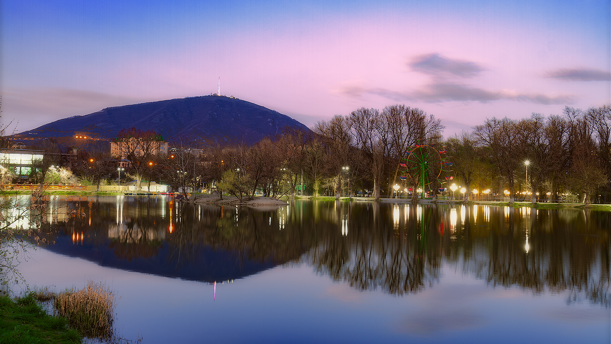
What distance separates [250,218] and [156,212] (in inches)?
466

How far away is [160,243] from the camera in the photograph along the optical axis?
74.3 ft

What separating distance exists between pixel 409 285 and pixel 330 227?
17.3 m

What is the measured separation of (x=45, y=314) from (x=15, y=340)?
2646 millimetres

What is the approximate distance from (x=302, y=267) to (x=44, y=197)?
9298 mm

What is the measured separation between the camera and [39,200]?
12.2m

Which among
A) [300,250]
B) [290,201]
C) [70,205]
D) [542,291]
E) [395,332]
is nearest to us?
[395,332]

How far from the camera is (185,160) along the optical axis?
7675cm

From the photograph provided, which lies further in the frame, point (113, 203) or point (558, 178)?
point (558, 178)

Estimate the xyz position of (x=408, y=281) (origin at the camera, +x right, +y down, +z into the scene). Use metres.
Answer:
(3.51, 3.74, 14.98)

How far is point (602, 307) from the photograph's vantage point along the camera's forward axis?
40.0 feet

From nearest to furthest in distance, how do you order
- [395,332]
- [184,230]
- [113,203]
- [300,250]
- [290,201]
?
[395,332]
[300,250]
[184,230]
[113,203]
[290,201]

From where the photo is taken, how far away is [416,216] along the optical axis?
42.2 metres

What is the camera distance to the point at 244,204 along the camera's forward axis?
194 ft

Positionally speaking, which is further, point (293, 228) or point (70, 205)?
point (70, 205)

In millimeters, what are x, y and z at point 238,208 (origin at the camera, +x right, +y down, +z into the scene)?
(-7860, 4274, 51219)

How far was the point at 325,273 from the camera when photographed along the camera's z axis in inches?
645

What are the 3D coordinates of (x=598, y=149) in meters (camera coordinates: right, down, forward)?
(48.68, -3.73, 73.06)

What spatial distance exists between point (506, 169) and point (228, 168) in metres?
47.7

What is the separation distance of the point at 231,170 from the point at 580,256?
47410mm

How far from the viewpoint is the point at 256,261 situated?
60.5ft

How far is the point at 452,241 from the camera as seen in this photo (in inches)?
953

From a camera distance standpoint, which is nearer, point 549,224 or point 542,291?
point 542,291
